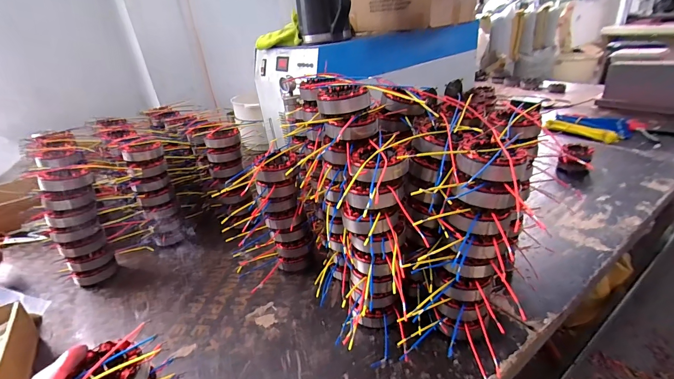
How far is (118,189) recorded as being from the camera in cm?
78.5

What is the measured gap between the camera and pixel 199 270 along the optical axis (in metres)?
0.76

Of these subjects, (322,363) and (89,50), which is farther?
(89,50)

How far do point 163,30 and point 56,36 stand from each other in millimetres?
710

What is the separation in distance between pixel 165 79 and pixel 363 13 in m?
0.92

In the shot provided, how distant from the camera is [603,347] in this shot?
3.295ft

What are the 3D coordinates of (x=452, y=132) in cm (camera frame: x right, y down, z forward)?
(18.8, -9.3, 53.8)

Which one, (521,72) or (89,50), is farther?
(521,72)

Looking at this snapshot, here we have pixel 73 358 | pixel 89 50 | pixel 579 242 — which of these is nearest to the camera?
pixel 73 358

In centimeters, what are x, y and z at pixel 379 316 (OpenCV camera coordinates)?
(7.1, 21.4, 56.1)

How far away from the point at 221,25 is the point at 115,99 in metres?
0.89

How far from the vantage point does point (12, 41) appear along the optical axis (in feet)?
4.95

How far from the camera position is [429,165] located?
0.52 m

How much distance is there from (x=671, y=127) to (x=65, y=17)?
8.441 feet

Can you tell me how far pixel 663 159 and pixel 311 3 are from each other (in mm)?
1104

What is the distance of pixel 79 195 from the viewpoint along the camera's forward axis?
26.76 inches

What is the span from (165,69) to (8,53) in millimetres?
768

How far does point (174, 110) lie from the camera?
1.09m

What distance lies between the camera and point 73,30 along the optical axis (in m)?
1.66

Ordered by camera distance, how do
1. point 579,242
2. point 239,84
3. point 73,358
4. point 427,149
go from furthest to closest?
point 239,84
point 579,242
point 427,149
point 73,358

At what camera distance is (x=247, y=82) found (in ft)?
5.07

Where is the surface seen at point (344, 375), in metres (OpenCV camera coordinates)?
(0.012, 0.283, 0.506)

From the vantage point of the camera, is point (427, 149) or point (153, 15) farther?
point (153, 15)
